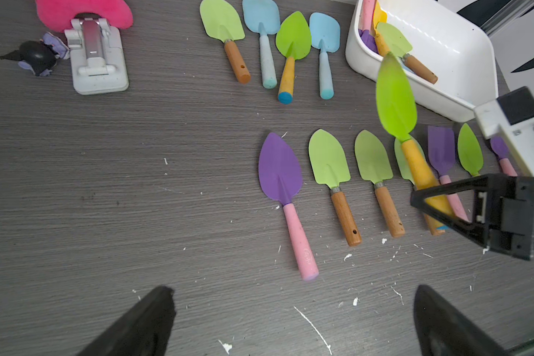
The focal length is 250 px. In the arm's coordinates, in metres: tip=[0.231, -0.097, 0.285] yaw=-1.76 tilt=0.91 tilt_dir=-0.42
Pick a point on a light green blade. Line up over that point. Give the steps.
Light green blade: pixel (328, 161)
Where the gripper would land: (230, 283)
Error right in the image ≈ 0.153 m
Error up in the image ≈ 0.182 m
Image right, in the arm's axes = (cos(yaw), sin(yaw)) = (cos(-1.76), sin(-1.76)) = (-0.188, -0.982)
Image up, in the arm's axes = (-sin(yaw), cos(yaw)) = (0.982, -0.188)
Move = error right * image right + error up * image up = 0.153 * (-0.188, -0.982) + 0.182 * (0.982, -0.188) = (0.150, -0.184) m
Target = tip + move = (0.231, -0.097) + (0.150, -0.184) = (0.381, -0.281) m
Distance to move = sqrt(0.150^2 + (-0.184)^2) = 0.237 m
Already lined up (within 0.02 m)? 0.237 >= 0.02, so no
